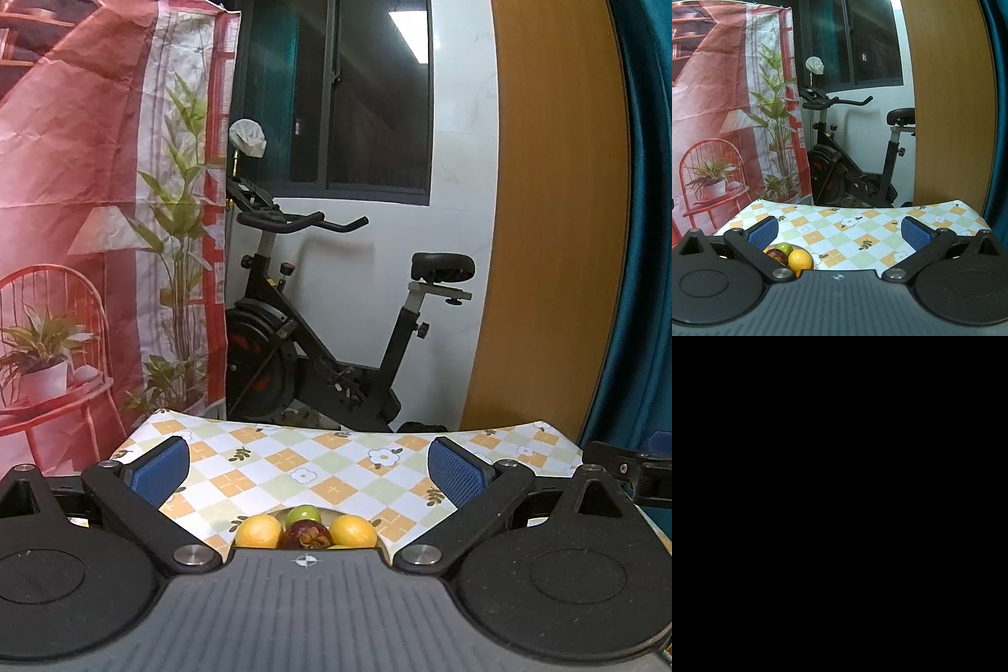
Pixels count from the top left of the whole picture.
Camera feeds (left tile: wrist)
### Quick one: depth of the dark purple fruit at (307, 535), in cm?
Around 38.4 cm.

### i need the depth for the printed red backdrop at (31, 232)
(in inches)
25.6 in from the camera.

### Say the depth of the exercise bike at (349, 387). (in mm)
It's about 1354 mm away.

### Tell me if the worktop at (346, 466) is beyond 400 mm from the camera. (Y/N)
Y.

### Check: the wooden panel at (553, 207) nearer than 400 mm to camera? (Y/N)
N.

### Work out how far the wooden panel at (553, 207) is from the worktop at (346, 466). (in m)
It's about 0.659 m.

